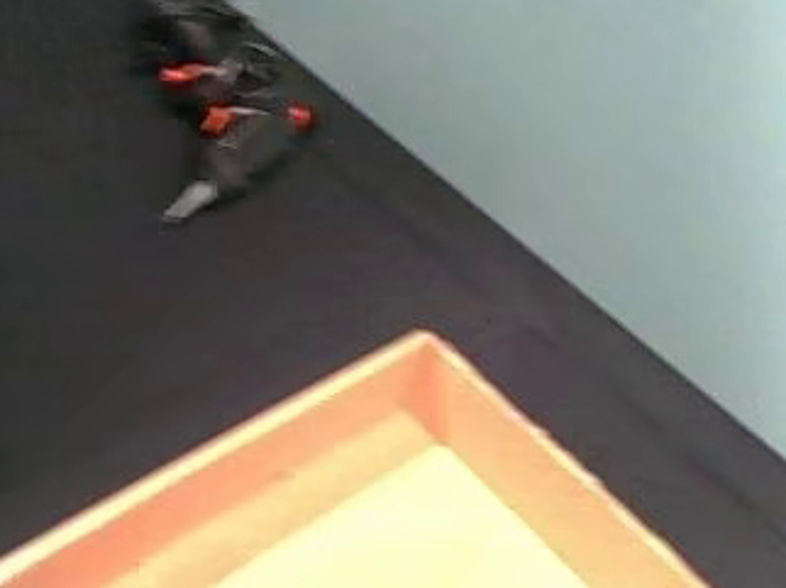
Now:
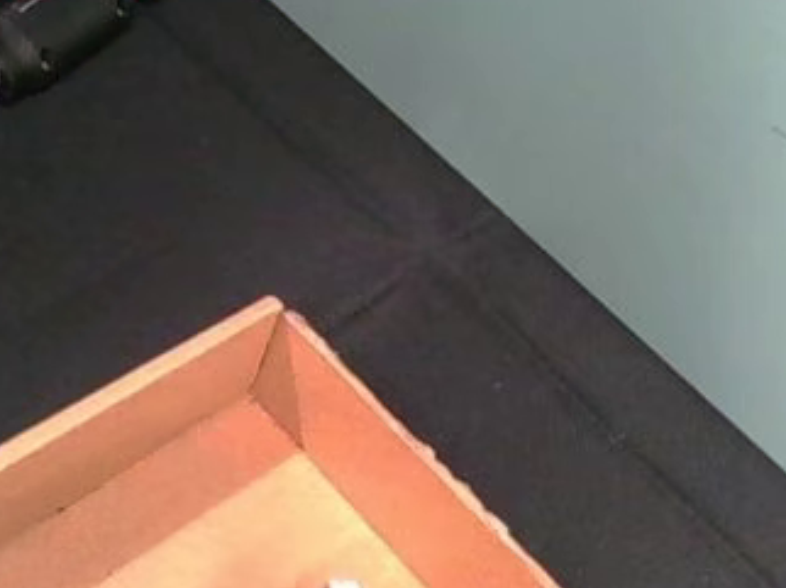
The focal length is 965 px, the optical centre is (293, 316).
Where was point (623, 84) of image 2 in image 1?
[666, 196]
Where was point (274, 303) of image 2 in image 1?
[424, 335]
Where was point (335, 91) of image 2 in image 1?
[443, 199]
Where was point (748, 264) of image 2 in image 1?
[782, 343]
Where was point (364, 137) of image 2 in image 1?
[467, 232]
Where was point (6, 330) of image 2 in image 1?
[230, 360]
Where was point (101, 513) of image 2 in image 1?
[308, 478]
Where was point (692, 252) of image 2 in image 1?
[733, 335]
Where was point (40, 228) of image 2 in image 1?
[245, 293]
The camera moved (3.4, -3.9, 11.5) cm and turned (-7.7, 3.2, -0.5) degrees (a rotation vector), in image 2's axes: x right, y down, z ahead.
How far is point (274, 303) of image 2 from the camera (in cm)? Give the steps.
Same point in image 1: (424, 335)
Lens distortion: small
Corrected for the turn = (424, 335) rotated by (7.7, -3.2, 0.5) degrees = (370, 206)
Disparity in y = 206 - 303 = -97 px
Pixels from centre = 206 - 316 = -110 px
Depth = (focal length * move down - pixels from centre * move ahead) / disparity = (965 * (-3.9) - (-110) * 11.5) / (-97) = (-3763.5 - (-1265)) / (-97) = -2498.5 / (-97) = 25.8 cm
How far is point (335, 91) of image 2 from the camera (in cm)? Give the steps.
Same point in image 1: (443, 199)
Lens distortion: small
Corrected for the turn = (443, 199) rotated by (7.7, -3.2, 0.5) degrees = (393, 67)
Disparity in x = 393 - 335 = 58 px
Pixels from centre = 393 - 293 = 100 px
Depth = (focal length * move right - pixels from centre * move ahead) / disparity = (965 * 3.4 - 100 * 11.5) / 58 = (3281 - 1150) / 58 = 2131 / 58 = 36.7 cm
